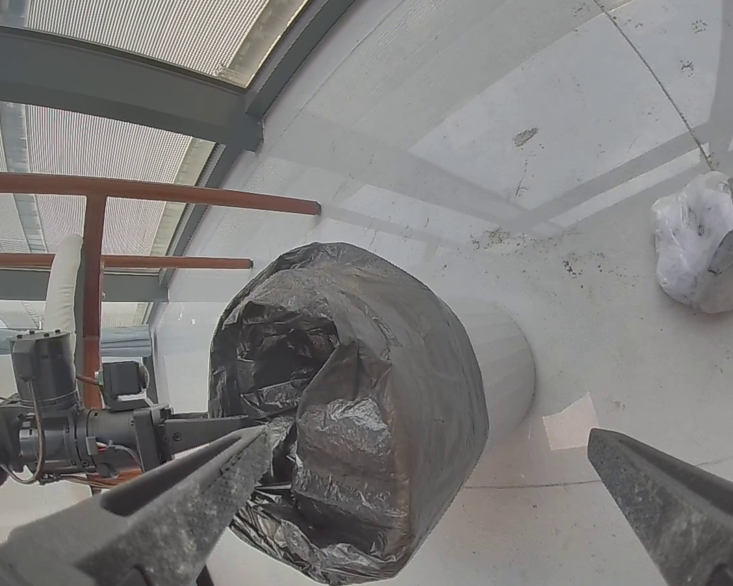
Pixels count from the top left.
camera depth of the surface at <589, 111>: 278 mm
the surface at <375, 29> observed depth: 547 mm
line length the surface at <592, 396> to the surface at <589, 111>: 308 mm
the surface at <653, 426> depth (from camera): 238 mm
more distant: the surface at <592, 396> or the surface at <640, 463>: the surface at <592, 396>
estimated depth of the surface at <462, 128>: 406 mm
